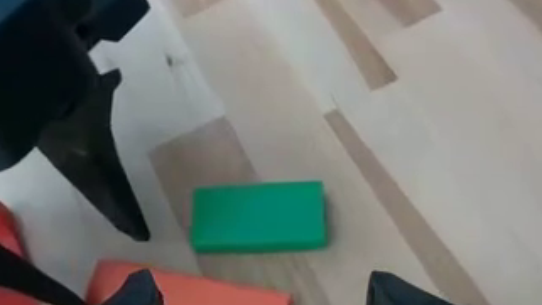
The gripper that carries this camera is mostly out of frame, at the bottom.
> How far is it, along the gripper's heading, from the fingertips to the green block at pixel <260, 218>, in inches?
5.3 inches
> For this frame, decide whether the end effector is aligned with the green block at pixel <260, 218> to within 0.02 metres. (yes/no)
no
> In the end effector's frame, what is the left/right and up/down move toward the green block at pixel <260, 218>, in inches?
right 0.4 inches; down 1.3 inches
